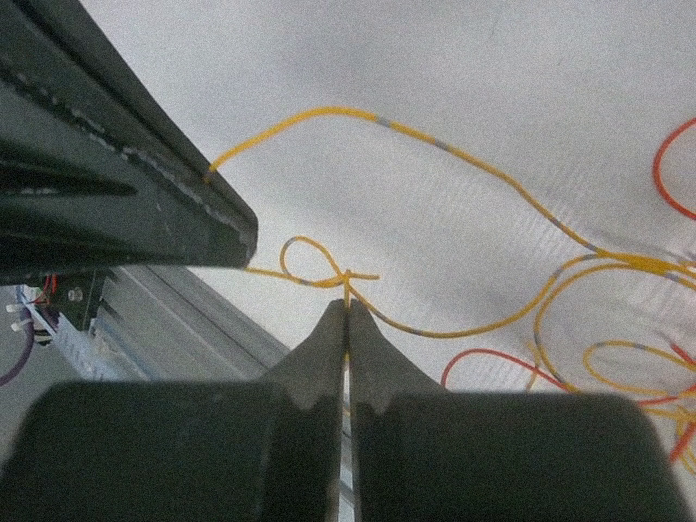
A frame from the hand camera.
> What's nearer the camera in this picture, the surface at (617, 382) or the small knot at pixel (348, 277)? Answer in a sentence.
The nearer to the camera, of the surface at (617, 382) and the small knot at pixel (348, 277), is the surface at (617, 382).
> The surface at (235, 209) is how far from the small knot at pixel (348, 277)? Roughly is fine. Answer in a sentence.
The Euclidean distance from the small knot at pixel (348, 277) to the surface at (235, 209) measures 138 millimeters.
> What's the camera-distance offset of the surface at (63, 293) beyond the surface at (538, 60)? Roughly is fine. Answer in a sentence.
The depth offset of the surface at (63, 293) relative to the surface at (538, 60) is 214 millimeters.
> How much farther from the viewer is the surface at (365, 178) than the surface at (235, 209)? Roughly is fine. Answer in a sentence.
The extra depth of the surface at (365, 178) over the surface at (235, 209) is 124 millimeters.
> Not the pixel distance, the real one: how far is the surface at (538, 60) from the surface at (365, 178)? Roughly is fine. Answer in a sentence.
Taking depth into account, the surface at (538, 60) and the surface at (365, 178) are 98 millimeters apart.
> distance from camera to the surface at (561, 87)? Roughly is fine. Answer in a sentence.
The surface at (561, 87) has a depth from the camera of 181 millimeters.
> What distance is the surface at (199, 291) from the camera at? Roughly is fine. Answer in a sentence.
From where the picture was taken, the surface at (199, 291) is about 314 millimeters away.
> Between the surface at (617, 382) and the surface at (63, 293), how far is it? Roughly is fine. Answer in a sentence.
The surface at (617, 382) lies at a distance from the surface at (63, 293) of about 443 millimeters.
